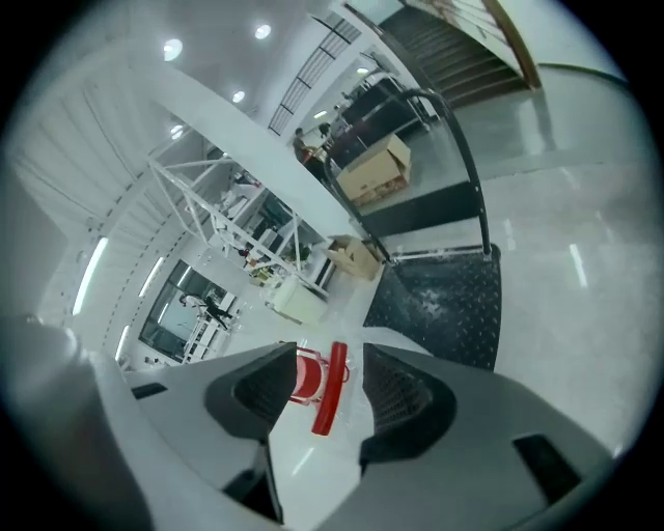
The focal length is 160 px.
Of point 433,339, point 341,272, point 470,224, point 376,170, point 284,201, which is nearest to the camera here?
point 433,339

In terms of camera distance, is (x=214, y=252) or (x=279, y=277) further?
(x=214, y=252)

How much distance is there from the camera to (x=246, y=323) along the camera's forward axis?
116.88 inches

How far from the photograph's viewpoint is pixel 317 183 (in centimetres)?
118.3

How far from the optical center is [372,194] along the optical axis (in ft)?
3.919

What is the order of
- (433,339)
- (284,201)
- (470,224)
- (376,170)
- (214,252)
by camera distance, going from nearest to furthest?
(433,339) → (470,224) → (376,170) → (284,201) → (214,252)

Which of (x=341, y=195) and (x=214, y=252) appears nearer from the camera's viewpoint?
(x=341, y=195)

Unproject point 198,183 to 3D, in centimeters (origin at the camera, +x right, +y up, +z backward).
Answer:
(-95.6, 63.2, -87.7)

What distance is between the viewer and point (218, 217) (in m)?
0.945

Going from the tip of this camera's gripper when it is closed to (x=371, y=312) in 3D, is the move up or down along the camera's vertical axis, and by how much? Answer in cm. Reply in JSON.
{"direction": "down", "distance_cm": 18.1}

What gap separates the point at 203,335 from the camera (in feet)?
13.774

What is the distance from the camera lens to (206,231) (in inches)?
74.07

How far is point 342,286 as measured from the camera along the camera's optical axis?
1380mm

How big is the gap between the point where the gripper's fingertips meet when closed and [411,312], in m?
0.666

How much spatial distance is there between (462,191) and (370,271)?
820mm

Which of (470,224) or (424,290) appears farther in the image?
(470,224)

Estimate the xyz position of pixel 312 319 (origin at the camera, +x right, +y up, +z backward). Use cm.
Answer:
(-13.1, -45.0, -131.7)

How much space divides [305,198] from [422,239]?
923 millimetres

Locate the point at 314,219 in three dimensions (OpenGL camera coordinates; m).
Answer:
(-0.109, 0.410, -1.272)

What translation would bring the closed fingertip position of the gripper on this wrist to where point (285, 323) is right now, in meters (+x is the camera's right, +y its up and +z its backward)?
(-0.491, -0.597, -1.658)

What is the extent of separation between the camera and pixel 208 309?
9.967 ft

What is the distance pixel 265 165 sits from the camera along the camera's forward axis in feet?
3.218

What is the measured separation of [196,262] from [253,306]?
327.6 centimetres

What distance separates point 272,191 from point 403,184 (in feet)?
3.311

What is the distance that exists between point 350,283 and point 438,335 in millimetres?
872

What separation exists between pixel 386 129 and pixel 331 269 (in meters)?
1.900

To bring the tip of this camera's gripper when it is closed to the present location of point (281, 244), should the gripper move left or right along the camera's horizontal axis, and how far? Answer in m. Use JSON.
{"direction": "left", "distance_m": 0.389}
